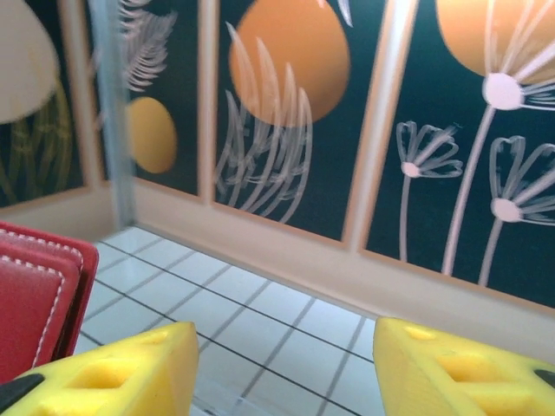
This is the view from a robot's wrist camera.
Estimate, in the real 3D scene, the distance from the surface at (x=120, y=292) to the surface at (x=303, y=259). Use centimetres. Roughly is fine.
36cm
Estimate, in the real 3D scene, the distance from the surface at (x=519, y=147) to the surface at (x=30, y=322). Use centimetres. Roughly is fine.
57cm
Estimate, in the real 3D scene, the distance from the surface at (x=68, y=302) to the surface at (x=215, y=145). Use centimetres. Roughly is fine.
66cm
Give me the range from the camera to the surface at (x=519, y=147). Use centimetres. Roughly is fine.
48cm
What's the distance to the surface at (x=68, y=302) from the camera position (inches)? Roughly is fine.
4in
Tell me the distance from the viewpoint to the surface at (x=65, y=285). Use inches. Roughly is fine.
4in
